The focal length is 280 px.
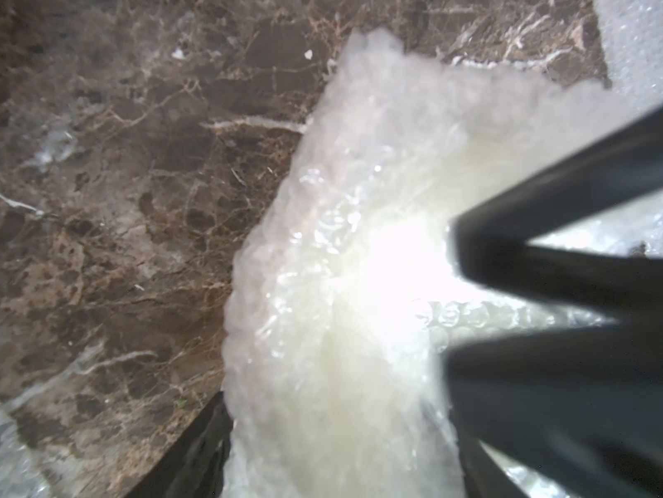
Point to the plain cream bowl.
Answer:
(361,328)

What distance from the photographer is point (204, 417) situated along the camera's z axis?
80 millimetres

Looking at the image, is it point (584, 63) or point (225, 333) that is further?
point (584, 63)

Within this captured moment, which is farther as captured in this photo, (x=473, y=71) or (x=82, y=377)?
(x=473, y=71)

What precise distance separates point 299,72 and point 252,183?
0.052m

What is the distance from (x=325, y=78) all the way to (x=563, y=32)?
16.8 centimetres

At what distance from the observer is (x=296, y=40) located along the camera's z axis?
12.5 centimetres

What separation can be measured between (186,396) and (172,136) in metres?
0.100

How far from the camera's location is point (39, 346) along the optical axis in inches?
3.84

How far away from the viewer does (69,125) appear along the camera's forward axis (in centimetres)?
9.8

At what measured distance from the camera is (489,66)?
0.535ft

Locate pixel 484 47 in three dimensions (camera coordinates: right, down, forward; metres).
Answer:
(0.087, -0.107, 0.161)

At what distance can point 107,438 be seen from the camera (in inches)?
4.15

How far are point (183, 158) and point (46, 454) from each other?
115 mm

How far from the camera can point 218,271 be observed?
117 mm

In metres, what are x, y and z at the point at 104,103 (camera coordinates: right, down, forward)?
(-0.085, -0.051, 0.102)

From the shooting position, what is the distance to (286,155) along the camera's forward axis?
12.6 centimetres

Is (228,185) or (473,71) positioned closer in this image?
(228,185)
